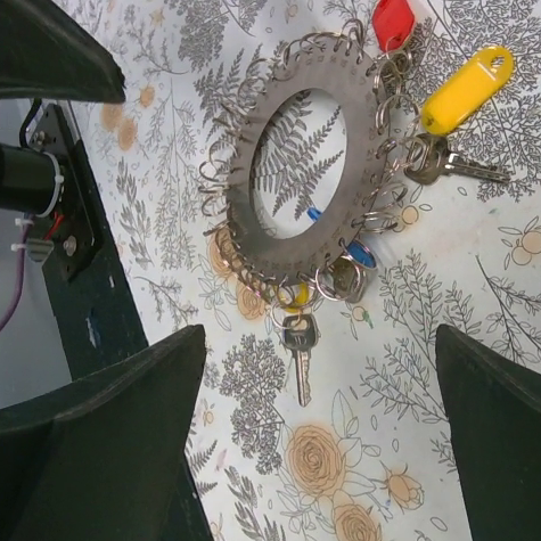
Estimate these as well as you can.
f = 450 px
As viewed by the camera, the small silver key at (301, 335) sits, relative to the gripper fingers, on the left.
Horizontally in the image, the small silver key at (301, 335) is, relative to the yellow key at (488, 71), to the left.
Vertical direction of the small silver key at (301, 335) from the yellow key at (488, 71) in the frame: down
